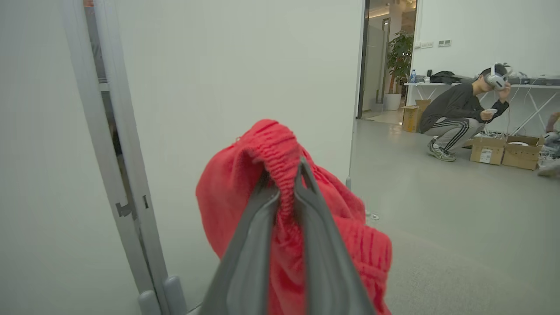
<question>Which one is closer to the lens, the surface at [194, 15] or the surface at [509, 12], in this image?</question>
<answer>the surface at [194, 15]</answer>
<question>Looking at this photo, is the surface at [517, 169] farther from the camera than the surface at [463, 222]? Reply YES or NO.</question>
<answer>YES</answer>
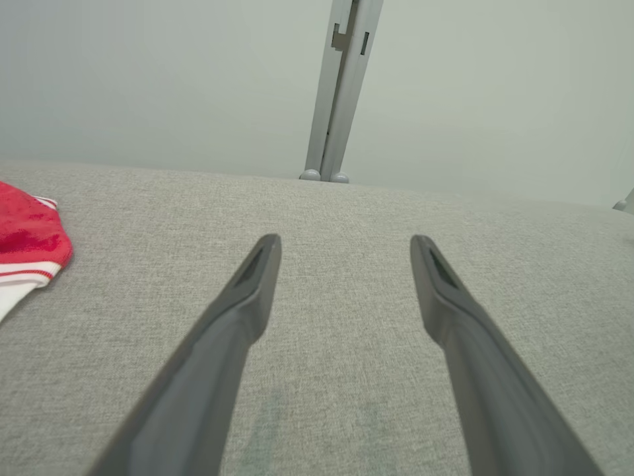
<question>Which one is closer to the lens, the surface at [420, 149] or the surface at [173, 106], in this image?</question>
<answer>the surface at [173, 106]</answer>
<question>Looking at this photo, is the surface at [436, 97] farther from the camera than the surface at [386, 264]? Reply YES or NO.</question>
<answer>YES</answer>
